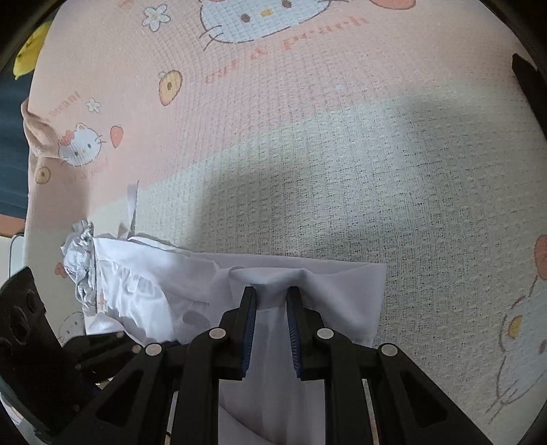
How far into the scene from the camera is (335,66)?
0.397 feet

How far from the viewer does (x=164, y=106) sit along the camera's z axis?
252mm

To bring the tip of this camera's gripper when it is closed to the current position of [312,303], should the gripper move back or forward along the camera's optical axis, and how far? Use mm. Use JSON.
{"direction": "back", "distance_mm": 25}

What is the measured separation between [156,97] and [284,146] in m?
0.300

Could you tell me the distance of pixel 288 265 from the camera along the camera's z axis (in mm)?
116

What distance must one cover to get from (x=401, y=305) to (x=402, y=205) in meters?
0.048

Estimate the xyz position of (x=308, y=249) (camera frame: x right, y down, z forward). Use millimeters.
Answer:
(19, 9, 112)

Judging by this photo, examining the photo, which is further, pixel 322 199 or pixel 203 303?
pixel 203 303

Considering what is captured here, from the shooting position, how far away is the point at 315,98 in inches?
4.98

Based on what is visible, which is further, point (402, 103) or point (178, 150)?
point (178, 150)

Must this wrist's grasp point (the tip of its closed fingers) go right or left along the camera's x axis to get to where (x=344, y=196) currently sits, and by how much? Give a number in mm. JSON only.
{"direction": "right", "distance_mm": 37}

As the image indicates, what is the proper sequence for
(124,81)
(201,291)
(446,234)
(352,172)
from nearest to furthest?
(446,234) < (352,172) < (201,291) < (124,81)

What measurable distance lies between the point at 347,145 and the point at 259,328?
0.120 metres

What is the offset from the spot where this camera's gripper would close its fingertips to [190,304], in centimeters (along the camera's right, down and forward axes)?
(-6.4, 1.8, 1.8)

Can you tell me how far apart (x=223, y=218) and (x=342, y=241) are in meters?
0.084

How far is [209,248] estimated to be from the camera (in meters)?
0.149

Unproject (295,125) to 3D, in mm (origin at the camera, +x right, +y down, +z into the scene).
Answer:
(16, -74, 131)

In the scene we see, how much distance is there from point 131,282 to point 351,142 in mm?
249

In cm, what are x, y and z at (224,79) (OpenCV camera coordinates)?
(-5.5, -17.6, 18.9)

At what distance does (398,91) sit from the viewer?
94mm

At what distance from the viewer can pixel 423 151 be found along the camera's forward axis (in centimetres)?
8.5

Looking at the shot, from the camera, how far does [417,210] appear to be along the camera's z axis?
0.085 meters

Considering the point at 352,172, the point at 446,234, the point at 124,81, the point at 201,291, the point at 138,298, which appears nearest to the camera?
the point at 446,234

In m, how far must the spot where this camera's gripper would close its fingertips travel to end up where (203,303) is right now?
0.054

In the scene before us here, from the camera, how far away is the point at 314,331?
7.8cm

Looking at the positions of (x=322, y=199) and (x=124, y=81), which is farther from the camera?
(x=124, y=81)

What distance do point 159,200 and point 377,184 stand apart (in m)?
0.201
